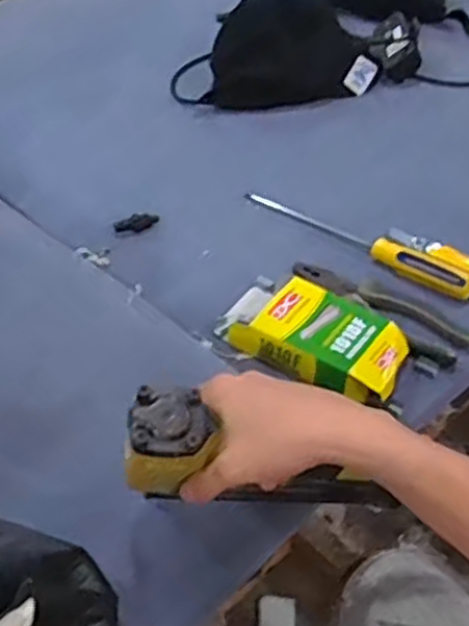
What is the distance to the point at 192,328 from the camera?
741mm

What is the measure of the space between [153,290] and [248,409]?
333mm

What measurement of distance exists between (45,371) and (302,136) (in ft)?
1.450

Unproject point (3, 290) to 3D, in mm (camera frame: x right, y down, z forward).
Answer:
(-225, -22, 790)

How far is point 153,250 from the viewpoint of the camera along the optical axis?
0.822m

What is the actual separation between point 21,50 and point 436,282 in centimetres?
77.3

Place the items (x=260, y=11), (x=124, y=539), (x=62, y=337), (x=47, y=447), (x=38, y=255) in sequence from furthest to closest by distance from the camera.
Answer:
1. (x=260, y=11)
2. (x=38, y=255)
3. (x=62, y=337)
4. (x=47, y=447)
5. (x=124, y=539)

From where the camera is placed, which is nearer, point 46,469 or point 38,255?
point 46,469

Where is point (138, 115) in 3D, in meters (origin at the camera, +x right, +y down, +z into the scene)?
(-0.120, -0.255, 1.021)

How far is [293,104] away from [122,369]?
0.464 meters

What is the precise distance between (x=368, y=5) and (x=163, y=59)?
316 mm

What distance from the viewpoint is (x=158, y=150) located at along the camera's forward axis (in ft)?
3.110

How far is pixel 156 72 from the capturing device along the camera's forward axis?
1.114 metres

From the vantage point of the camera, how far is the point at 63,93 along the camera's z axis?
111.4cm

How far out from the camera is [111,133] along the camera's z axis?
100.2 cm

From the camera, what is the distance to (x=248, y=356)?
2.328 ft

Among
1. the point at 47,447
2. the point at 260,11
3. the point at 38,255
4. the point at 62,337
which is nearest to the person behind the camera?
the point at 47,447

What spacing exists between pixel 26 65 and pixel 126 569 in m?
0.846

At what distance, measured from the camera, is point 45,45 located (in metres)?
1.199

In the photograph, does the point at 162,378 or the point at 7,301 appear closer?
the point at 162,378

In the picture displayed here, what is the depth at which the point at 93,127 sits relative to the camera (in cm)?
102.3

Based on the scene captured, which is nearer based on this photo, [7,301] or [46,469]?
[46,469]

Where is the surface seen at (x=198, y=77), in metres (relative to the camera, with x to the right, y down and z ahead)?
(-0.045, -0.307, 1.023)
